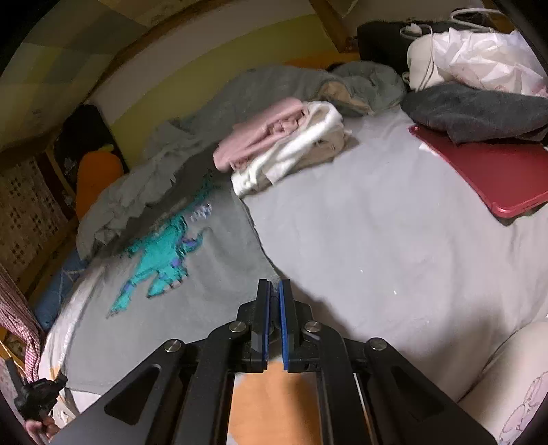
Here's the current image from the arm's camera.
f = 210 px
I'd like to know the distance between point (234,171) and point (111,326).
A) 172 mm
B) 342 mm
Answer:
B
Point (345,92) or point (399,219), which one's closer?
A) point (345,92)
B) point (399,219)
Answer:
B
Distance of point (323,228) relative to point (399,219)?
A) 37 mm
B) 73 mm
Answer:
B
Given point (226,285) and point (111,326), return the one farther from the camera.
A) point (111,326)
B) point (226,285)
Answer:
A
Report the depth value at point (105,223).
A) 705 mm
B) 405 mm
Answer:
A
